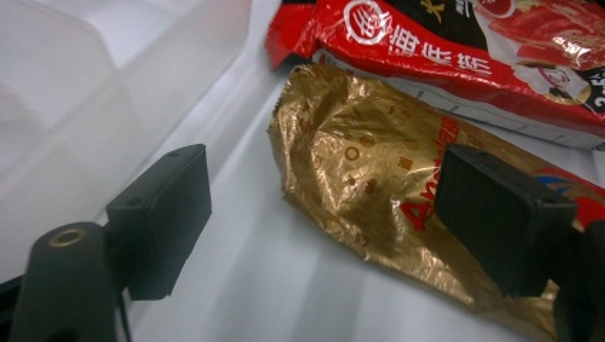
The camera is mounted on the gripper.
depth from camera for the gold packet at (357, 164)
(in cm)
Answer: about 12.9 cm
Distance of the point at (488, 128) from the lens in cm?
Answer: about 18.7 cm
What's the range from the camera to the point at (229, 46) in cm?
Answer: about 16.9 cm
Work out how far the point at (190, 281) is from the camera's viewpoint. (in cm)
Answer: about 12.0 cm
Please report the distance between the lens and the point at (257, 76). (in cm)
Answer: about 18.9 cm
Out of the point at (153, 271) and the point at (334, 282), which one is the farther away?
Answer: the point at (334, 282)
